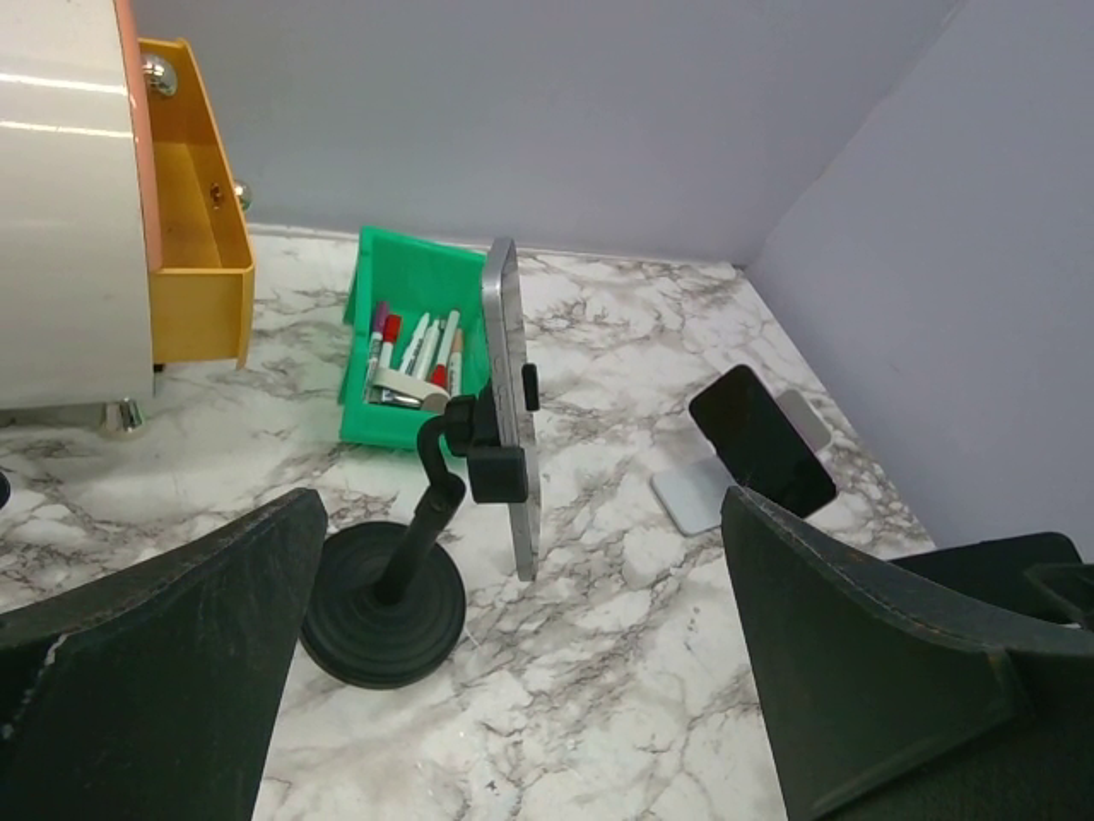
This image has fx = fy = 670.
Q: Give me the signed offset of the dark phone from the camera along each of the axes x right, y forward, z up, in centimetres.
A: (17.1, 60.4, -0.1)
